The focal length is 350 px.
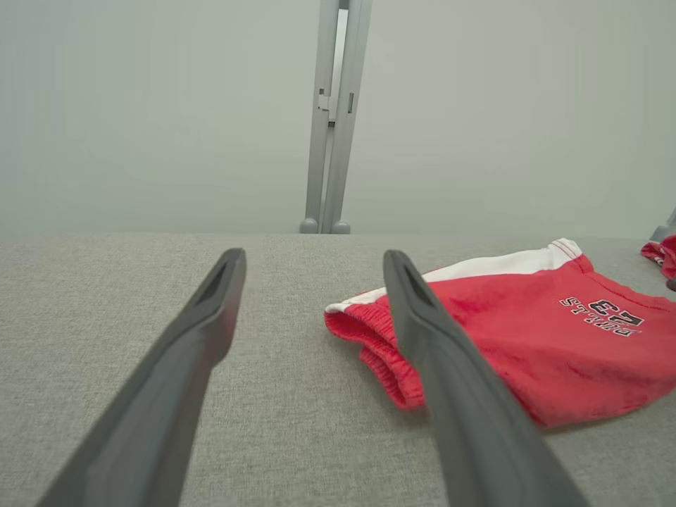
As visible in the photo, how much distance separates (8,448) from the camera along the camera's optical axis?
0.539ft

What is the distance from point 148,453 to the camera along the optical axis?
5.2cm

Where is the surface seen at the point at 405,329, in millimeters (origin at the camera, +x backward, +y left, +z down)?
(-90, -17, 19)

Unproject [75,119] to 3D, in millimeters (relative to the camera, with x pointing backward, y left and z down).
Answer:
(-548, 463, -238)

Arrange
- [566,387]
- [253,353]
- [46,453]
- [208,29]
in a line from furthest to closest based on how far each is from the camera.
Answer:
[208,29]
[253,353]
[566,387]
[46,453]

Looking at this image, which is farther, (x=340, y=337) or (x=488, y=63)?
(x=488, y=63)

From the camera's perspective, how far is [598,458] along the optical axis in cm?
21.5

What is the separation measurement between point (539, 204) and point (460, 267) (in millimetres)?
639

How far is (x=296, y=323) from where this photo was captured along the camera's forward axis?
0.895ft

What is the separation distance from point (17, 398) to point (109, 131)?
54.0 centimetres

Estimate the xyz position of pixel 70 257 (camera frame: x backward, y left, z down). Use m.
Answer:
(-0.319, 0.271, 0.004)

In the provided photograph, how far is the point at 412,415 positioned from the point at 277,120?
1.843 ft

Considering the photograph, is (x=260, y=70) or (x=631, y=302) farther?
(x=260, y=70)

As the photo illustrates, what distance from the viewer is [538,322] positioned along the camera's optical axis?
0.297 metres

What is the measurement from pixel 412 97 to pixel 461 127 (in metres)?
0.125

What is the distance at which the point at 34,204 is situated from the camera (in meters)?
0.606

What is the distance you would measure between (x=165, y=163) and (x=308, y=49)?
33.7 cm

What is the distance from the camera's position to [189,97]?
57.4 centimetres

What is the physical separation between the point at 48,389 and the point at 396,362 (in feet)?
0.705

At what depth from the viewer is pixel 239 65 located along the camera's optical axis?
0.566 m

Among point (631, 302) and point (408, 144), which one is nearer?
point (631, 302)

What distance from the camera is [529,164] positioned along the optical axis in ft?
2.561

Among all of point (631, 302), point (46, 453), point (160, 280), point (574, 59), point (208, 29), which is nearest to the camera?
point (46, 453)
